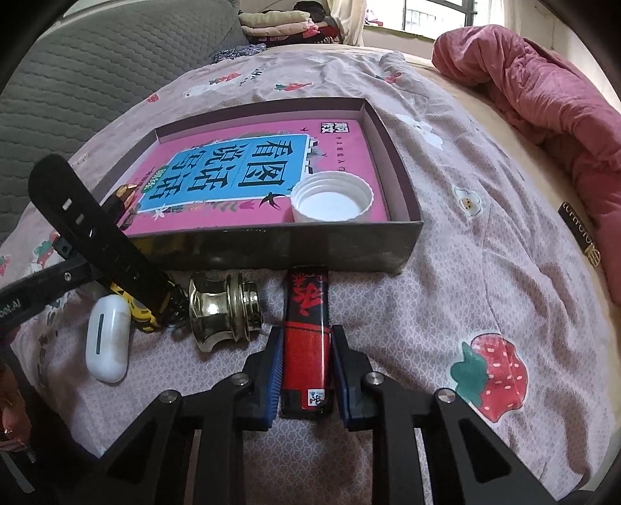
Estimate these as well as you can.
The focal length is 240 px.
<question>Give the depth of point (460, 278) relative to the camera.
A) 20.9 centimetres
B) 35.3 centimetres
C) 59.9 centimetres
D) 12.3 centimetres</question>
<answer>D)</answer>
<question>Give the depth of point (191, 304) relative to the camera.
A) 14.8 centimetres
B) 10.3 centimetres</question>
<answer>B)</answer>
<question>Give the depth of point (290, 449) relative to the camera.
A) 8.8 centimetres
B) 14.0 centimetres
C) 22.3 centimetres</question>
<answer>A)</answer>
